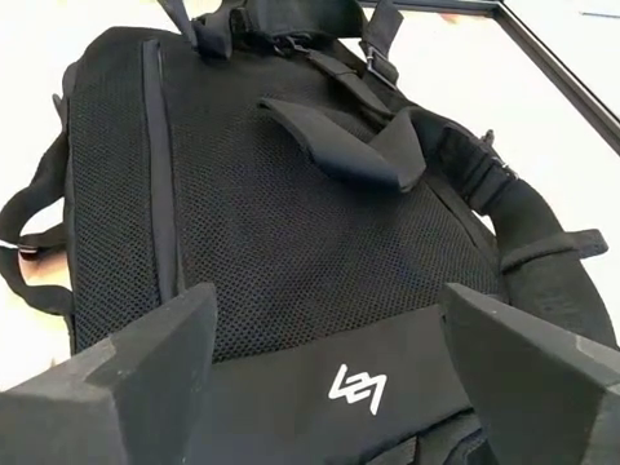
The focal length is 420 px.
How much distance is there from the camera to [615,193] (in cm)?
45.8

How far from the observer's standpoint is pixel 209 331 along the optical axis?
9.4 centimetres

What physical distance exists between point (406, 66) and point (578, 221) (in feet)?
0.871

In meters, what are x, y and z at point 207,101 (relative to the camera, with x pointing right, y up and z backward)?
(-0.076, 0.097, -0.306)

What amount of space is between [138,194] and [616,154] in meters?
0.533

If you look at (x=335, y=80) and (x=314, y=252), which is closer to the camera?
(x=314, y=252)

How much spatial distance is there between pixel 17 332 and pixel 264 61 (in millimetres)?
267

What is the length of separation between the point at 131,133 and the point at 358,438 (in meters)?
0.229

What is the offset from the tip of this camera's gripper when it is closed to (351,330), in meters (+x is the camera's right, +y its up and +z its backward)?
(0.016, -0.033, -0.115)

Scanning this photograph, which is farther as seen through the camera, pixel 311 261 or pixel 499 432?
pixel 311 261

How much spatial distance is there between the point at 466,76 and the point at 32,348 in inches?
21.35

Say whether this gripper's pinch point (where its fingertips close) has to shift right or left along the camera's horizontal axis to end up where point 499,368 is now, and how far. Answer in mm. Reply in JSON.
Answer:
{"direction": "right", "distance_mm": 31}

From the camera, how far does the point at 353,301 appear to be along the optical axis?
238mm

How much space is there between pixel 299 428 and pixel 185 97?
237 mm

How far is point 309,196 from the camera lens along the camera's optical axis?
0.275 m

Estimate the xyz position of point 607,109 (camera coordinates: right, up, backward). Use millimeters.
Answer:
(378, 157, -543)

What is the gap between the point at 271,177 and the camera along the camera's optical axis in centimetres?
27.8

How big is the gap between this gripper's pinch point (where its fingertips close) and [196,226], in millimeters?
153

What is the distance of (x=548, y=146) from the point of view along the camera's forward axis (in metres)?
0.484

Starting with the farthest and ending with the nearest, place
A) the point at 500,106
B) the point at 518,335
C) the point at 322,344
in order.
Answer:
the point at 500,106, the point at 322,344, the point at 518,335

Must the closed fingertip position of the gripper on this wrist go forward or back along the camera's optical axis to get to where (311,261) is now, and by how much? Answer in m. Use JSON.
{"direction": "forward", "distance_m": 0.135}

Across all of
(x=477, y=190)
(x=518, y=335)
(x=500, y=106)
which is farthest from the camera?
(x=500, y=106)

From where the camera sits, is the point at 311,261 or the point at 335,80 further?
the point at 335,80

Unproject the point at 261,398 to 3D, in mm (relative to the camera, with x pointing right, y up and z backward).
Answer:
(-23, -77, -194)

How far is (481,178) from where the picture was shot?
1.069 feet

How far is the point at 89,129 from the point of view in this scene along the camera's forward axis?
10.83 inches

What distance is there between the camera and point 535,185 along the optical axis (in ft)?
1.440
